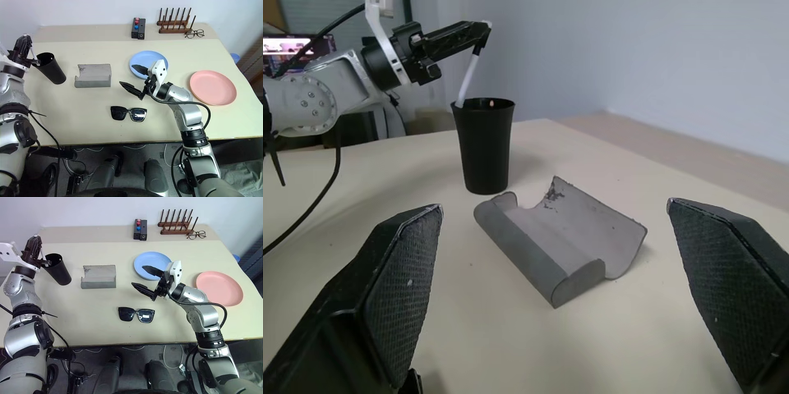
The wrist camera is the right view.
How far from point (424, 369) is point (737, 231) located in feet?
0.715

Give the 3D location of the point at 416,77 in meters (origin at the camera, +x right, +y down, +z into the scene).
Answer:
(-0.116, -0.129, 0.352)

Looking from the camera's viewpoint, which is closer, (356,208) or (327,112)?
(327,112)

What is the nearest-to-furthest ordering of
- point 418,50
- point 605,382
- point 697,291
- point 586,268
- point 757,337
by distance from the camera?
1. point 757,337
2. point 697,291
3. point 605,382
4. point 586,268
5. point 418,50

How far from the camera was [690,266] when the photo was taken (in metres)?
0.089

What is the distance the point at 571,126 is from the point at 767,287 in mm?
739

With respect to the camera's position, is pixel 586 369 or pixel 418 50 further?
pixel 418 50

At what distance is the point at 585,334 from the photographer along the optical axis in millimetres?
244

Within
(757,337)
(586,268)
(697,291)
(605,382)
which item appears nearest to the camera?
(757,337)

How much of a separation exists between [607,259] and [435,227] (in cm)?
25.1

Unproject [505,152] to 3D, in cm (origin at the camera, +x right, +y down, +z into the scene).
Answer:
(-2.4, -5.8, 43.9)

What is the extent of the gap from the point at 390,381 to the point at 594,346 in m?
0.199

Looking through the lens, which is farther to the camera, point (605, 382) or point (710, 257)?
point (605, 382)

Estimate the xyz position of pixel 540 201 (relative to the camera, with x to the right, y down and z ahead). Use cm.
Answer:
(2.3, 0.7, 42.1)

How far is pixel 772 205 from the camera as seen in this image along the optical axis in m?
0.423

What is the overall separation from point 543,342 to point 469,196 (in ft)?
0.811

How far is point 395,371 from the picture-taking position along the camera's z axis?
0.067m

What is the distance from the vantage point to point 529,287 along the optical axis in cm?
29.0

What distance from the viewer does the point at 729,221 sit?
0.075m

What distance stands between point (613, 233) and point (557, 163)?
0.226 metres

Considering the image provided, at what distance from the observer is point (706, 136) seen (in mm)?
671

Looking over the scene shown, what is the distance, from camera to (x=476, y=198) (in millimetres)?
438

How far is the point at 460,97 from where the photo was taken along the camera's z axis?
0.418 m
